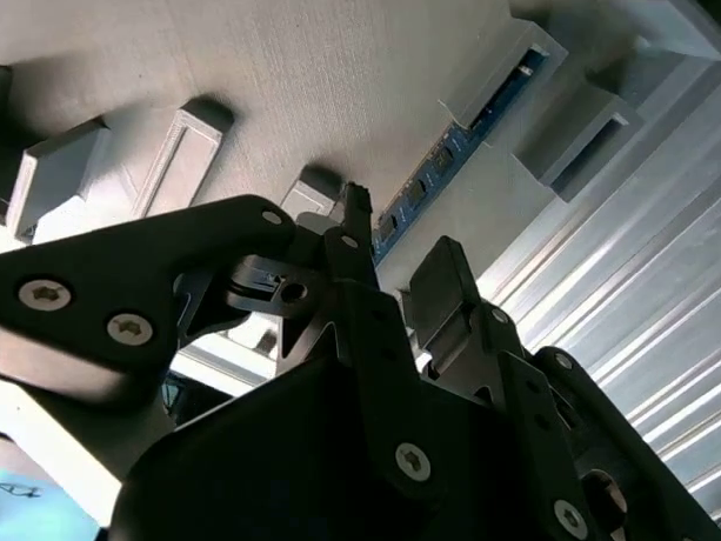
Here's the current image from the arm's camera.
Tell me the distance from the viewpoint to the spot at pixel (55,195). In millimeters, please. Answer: around 167 millimeters
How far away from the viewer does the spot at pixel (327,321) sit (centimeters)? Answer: around 9.8 centimeters
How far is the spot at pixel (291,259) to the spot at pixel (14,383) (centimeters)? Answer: around 5.8 centimeters
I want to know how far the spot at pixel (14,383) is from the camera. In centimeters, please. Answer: around 6.4 centimeters
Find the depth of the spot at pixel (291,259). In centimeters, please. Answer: around 10.9 centimeters
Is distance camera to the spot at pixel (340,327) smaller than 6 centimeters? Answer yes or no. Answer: no
